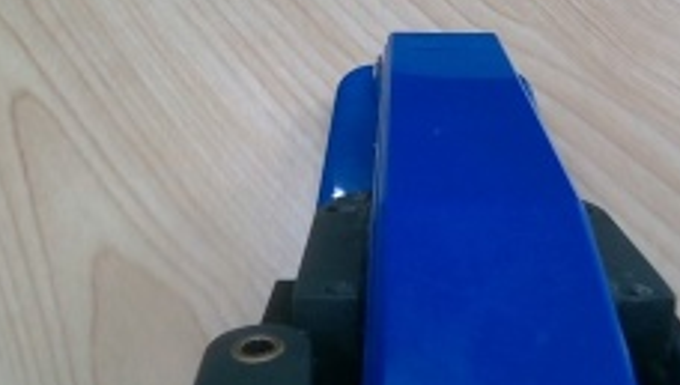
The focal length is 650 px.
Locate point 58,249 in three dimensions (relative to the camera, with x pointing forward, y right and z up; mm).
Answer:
(146, -60, -12)

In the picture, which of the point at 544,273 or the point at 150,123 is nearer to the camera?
the point at 544,273

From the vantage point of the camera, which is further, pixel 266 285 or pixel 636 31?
pixel 636 31

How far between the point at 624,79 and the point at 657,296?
11.5 cm

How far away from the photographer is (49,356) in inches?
5.15

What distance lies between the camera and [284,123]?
16.7 centimetres

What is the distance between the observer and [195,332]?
132 millimetres

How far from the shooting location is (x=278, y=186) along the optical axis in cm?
15.4

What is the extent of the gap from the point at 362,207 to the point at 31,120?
10.8 centimetres

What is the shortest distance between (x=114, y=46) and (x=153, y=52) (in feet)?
0.038

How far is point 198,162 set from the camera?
160 millimetres

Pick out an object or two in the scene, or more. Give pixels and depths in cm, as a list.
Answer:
- blue stapler [475,305]: 7.1 cm

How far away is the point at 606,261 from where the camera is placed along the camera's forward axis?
0.270ft

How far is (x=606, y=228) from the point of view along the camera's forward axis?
0.299ft

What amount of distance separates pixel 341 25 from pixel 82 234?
0.091m

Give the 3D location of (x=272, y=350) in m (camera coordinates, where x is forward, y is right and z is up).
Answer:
(0.073, -0.007, -0.018)

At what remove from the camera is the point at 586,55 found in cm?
17.9

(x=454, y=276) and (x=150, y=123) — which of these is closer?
(x=454, y=276)
